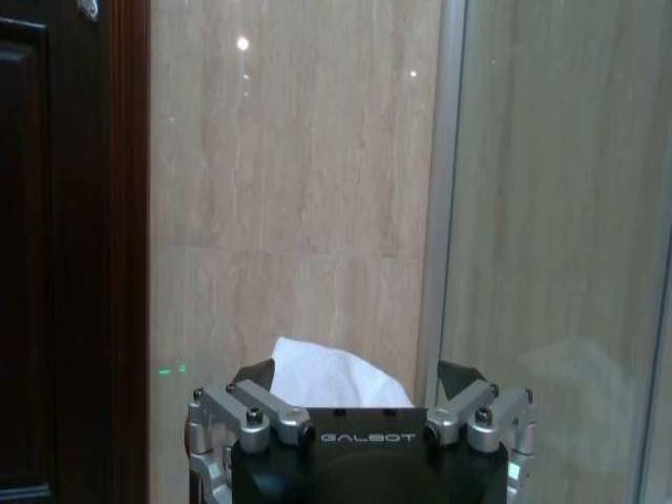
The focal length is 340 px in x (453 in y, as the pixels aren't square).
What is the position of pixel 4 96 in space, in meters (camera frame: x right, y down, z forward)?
(-0.573, -0.203, 0.581)

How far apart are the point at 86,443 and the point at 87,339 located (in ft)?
0.518

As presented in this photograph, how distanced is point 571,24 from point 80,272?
831 mm

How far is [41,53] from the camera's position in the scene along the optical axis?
586 millimetres

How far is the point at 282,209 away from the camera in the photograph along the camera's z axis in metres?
0.617

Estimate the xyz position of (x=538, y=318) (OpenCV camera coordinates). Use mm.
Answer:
(260, 62, 447)

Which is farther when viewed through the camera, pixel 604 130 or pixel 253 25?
pixel 253 25

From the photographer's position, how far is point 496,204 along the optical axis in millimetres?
530

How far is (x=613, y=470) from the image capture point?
347 millimetres

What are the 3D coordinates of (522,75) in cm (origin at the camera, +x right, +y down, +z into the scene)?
(25.9, -19.3, 48.5)

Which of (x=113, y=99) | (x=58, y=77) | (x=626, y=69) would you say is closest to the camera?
(x=626, y=69)

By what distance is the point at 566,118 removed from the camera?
0.413 metres

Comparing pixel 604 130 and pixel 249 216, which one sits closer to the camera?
pixel 604 130

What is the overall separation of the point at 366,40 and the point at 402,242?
0.965 feet

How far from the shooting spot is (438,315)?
2.200 feet

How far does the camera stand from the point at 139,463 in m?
0.568

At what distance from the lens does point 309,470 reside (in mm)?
117

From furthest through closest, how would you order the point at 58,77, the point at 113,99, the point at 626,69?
the point at 58,77 > the point at 113,99 > the point at 626,69

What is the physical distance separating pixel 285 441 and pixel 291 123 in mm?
535

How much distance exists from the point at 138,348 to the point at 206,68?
362mm

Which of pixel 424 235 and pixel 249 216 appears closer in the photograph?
pixel 249 216

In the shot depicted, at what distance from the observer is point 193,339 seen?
23.41 inches

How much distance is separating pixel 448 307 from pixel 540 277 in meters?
0.219
